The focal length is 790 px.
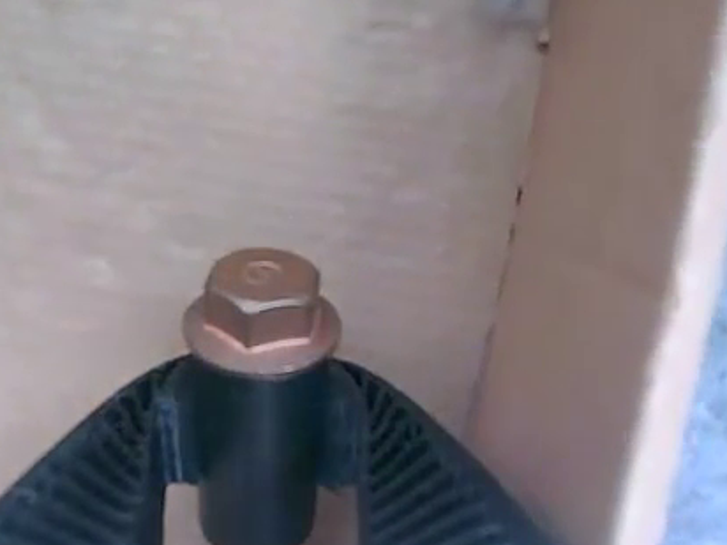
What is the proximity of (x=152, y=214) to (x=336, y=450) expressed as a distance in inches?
2.59

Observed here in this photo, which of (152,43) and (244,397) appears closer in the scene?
(244,397)

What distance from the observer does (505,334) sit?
5.83 inches

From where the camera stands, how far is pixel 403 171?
15.5 centimetres

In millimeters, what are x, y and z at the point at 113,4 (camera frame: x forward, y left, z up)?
(155, 49, 53)

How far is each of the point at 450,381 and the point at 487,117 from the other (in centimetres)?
5.3

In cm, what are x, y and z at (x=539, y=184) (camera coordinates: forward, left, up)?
(14.2, -3.2, 1.6)

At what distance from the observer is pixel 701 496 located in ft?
0.498

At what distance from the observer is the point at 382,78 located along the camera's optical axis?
0.503 ft

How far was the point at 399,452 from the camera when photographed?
107mm

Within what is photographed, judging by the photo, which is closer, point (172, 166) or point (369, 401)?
point (369, 401)

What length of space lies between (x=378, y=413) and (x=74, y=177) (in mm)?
84

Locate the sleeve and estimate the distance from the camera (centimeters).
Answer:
(258, 445), 11.7 centimeters

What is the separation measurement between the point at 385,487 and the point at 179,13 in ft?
0.336

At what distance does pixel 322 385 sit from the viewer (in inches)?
4.63

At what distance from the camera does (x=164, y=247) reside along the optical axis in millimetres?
160

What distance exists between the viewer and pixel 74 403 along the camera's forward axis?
0.165 meters

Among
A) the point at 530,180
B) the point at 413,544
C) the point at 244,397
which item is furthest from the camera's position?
the point at 530,180

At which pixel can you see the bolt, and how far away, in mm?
(262, 307), 109 mm
